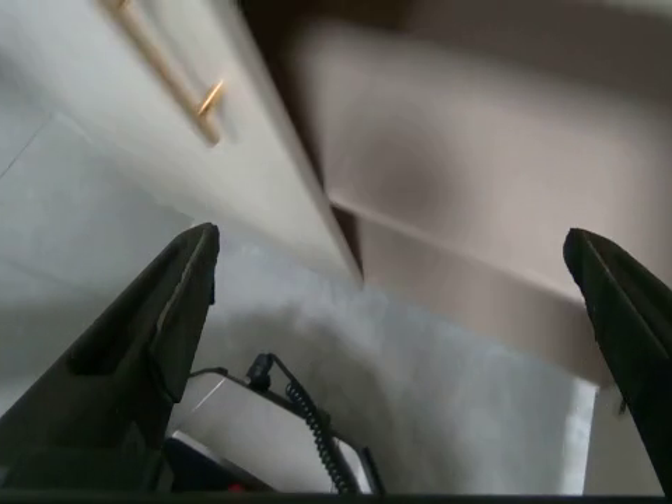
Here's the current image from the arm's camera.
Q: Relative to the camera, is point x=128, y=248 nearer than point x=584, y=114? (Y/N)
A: N.
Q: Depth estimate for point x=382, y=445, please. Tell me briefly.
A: About 76.5 centimeters.
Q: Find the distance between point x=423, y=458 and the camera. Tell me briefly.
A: It's about 74.4 centimeters away.
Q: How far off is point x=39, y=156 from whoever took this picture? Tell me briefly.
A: The depth is 66.2 centimeters.
